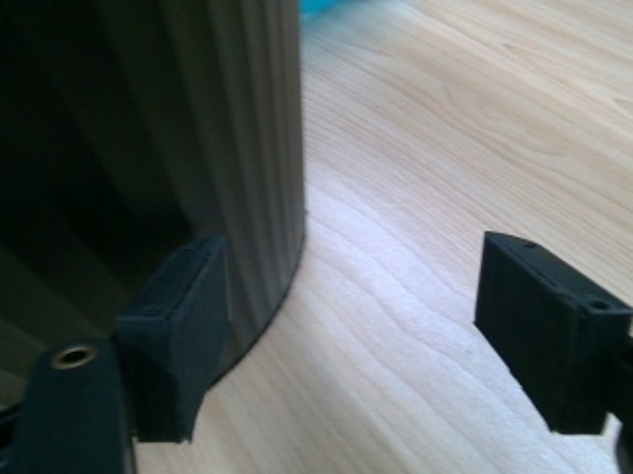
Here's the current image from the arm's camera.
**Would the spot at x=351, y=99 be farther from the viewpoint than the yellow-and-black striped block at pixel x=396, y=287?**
This image doesn't seem to have a yellow-and-black striped block in it.

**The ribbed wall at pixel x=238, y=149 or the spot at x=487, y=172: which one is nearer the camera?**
The ribbed wall at pixel x=238, y=149.

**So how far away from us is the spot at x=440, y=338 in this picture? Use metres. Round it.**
Around 0.16 m.

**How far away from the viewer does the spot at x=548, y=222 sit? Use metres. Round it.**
Around 0.19 m.

